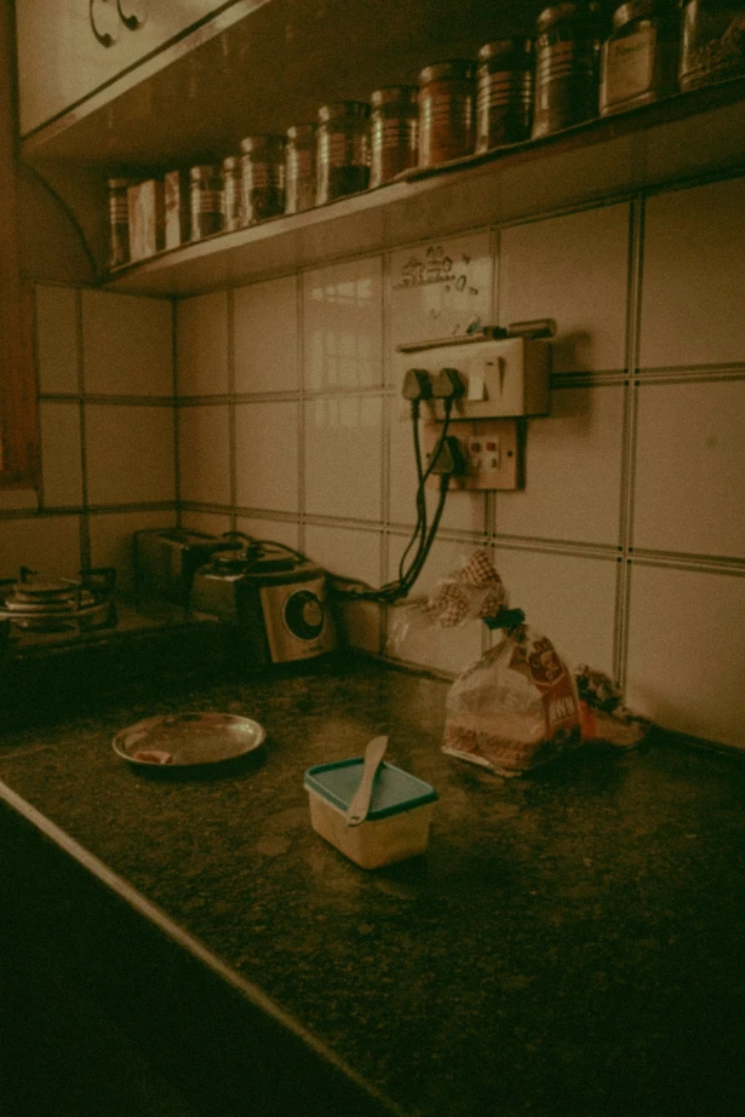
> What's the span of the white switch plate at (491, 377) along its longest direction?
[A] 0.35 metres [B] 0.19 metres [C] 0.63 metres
B
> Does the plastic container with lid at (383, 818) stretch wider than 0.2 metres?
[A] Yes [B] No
B
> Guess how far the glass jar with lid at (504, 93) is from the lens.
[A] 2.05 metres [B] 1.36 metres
B
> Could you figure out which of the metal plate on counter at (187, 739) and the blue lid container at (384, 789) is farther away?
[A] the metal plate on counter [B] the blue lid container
A
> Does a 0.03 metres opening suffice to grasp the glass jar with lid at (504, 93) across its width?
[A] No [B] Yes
A
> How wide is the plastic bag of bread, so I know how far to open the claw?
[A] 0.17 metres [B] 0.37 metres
A
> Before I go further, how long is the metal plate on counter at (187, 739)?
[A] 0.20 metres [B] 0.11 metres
A
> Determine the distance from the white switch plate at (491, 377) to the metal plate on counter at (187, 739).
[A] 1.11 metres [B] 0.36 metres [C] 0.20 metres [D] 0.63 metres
D
